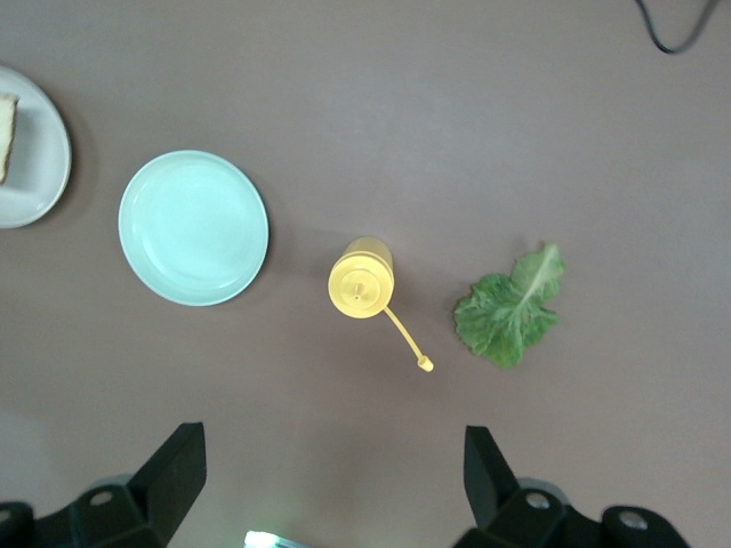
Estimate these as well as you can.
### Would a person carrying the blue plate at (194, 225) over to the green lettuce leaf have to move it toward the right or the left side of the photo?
Right.

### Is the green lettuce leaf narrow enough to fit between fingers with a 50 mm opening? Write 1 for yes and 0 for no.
0

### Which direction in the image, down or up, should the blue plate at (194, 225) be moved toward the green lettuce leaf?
Down.

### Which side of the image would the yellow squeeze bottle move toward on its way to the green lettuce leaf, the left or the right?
Right.

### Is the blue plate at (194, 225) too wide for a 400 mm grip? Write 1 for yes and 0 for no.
0

